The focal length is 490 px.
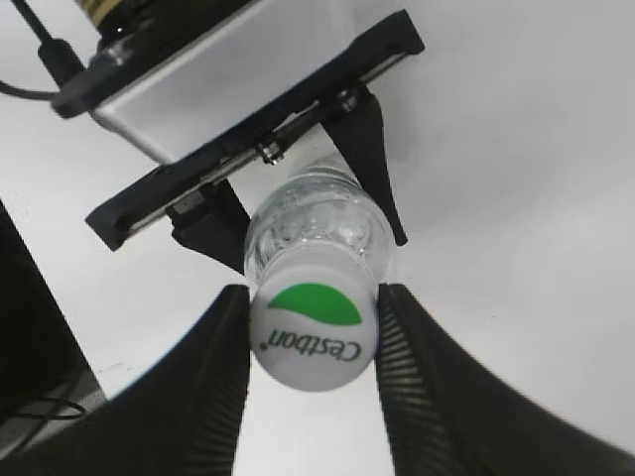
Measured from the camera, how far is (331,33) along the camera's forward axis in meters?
0.123

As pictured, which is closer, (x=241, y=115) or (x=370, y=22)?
(x=241, y=115)

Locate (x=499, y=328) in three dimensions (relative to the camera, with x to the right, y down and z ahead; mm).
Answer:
(109, 67, 298)

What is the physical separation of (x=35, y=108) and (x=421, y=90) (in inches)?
8.81

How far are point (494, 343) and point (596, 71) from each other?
0.167 metres

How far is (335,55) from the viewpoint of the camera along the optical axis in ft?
0.413

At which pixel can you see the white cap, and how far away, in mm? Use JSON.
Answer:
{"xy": [313, 332], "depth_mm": 110}

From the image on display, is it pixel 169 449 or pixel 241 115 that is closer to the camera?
pixel 169 449

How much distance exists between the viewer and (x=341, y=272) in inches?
4.28

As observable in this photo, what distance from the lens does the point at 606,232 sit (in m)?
0.287

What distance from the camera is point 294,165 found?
0.938 feet

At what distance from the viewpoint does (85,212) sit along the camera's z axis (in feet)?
0.968

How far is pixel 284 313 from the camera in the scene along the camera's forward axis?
0.110 meters

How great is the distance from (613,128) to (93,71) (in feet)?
0.887

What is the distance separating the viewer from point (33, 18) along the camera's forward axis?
0.741 ft

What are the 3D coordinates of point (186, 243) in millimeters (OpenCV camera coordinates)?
(-55, 10, 202)

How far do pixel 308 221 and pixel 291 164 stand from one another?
0.414 feet

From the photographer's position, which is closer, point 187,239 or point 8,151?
point 187,239
